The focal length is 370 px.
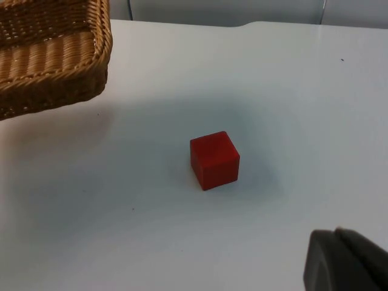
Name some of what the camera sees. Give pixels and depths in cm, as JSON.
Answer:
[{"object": "cube", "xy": [213, 159], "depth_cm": 44.9}]

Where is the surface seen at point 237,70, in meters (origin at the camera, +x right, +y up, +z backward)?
(0.076, 0.151, -0.647)

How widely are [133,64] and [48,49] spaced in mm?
177

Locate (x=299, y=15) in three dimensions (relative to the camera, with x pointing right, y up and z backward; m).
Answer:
(0.216, 0.285, -0.756)

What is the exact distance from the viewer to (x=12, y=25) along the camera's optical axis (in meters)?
0.510

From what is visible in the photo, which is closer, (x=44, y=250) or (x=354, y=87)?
(x=44, y=250)

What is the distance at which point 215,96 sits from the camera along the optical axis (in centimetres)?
60.1

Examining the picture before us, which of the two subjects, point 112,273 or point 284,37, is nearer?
point 112,273

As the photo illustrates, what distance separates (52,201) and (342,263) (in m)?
0.438

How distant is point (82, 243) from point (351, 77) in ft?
1.622

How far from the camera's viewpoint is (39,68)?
48.9 centimetres

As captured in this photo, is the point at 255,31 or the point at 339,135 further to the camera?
the point at 255,31

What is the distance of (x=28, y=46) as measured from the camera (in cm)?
52.9

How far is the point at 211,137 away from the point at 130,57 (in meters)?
0.295

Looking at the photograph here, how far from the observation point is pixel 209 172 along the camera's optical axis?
45.2 cm

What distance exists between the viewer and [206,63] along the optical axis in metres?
0.661

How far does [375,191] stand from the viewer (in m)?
0.472

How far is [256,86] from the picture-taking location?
61.6 cm
